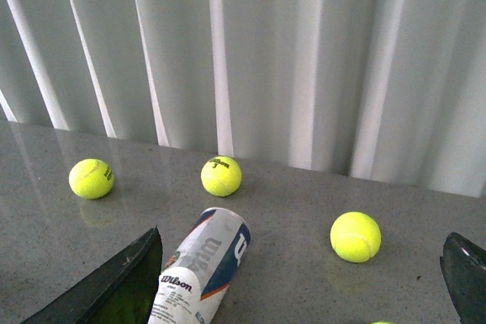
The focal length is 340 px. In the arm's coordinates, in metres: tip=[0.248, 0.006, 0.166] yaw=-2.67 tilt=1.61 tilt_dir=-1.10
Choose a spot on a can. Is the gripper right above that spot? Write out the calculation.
Can: at (198, 291)
Spot straight below the gripper: below the picture
Error right in the picture ≈ -0.085 m
Error up in the picture ≈ 0.160 m
Picture right, in the arm's axes = (cos(yaw), sin(yaw)) = (cos(-2.67), sin(-2.67)) = (-0.891, -0.454)
Picture up, in the arm's axes = (-sin(yaw), cos(yaw)) = (0.454, -0.891)
Move = error right × picture right + error up × picture up = -0.085 × (-0.891, -0.454) + 0.160 × (0.454, -0.891) = (0.148, -0.104) m
New position = tip + move = (0.248, 0.006) + (0.148, -0.104) = (0.396, -0.098) m
Length of the move = √(0.148² + (-0.104)²) = 0.181 m
Lined up (within 0.02 m)? 0.181 ≥ 0.02, so no
